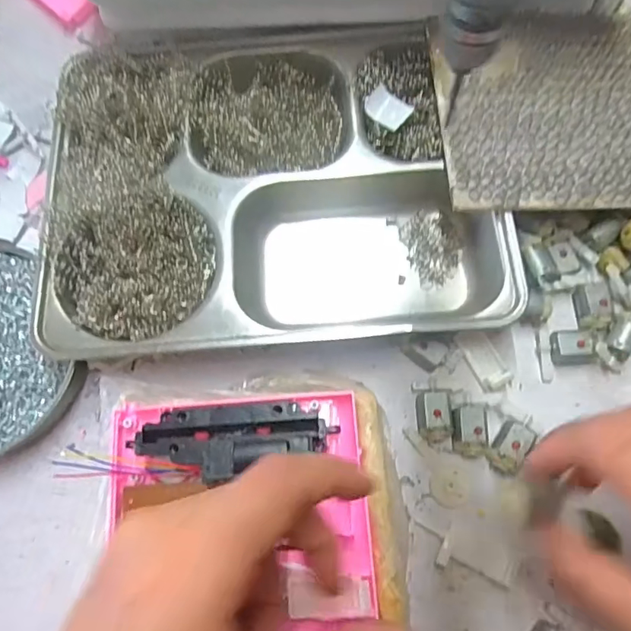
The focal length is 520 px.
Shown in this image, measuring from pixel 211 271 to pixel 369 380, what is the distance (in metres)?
0.119

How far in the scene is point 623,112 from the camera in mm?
319

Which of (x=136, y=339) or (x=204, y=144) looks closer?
(x=136, y=339)

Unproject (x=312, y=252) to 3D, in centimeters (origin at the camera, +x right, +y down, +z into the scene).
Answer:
(-0.2, -4.2, 33.8)

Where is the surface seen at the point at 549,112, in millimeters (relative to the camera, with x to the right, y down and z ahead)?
(144, -125, 318)

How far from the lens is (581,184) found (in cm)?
30.4

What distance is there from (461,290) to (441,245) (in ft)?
0.110

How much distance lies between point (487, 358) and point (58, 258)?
0.268 meters

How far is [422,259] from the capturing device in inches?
13.28

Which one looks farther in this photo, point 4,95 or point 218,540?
point 4,95

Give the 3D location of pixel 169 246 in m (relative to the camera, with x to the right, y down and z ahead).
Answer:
(-0.088, -0.042, 0.312)

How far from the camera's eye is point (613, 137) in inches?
12.31

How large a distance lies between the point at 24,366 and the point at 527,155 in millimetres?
333

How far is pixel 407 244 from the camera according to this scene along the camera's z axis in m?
0.341

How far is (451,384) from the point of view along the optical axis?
1.043ft

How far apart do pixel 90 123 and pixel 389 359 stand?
24.3cm

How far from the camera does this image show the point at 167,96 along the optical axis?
335mm

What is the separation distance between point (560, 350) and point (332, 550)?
0.633 ft

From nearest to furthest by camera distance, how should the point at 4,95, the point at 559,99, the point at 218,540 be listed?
the point at 218,540 < the point at 559,99 < the point at 4,95

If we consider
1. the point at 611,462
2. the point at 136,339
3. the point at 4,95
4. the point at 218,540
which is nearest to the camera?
the point at 218,540

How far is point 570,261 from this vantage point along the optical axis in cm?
32.4

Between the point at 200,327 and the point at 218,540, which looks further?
the point at 200,327

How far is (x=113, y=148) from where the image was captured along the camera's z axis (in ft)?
1.075
